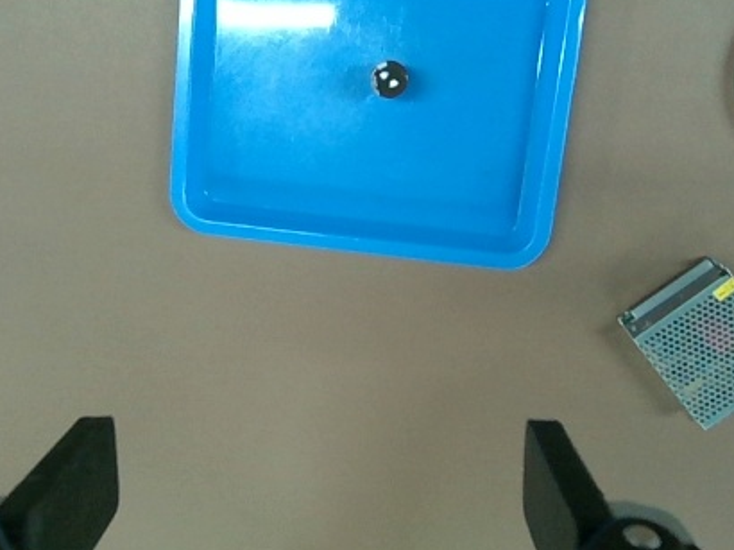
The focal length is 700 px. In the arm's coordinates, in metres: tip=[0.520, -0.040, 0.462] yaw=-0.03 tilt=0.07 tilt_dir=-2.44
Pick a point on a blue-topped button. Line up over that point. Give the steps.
Blue-topped button: pixel (376, 85)
Spot straight below the gripper: (381, 193)
Offset right in the image ~ -0.001 m
Offset up in the image ~ 0.096 m
Image right, in the arm's axes = (cos(yaw), sin(yaw)) = (cos(-0.03), sin(-0.03)) = (1.000, -0.030)
Image up, in the arm's axes = (-sin(yaw), cos(yaw)) = (0.030, 1.000)
Move = offset right * image right + offset up * image up = -0.001 * (1.000, -0.030) + 0.096 * (0.030, 1.000) = (0.002, 0.096) m
Goal = tip + move = (0.520, -0.040) + (0.002, 0.096) = (0.522, 0.056) m
Length of the move = sqrt(0.002**2 + 0.096**2) = 0.096 m
Already lined up (within 0.02 m)? 0.096 >= 0.02, so no
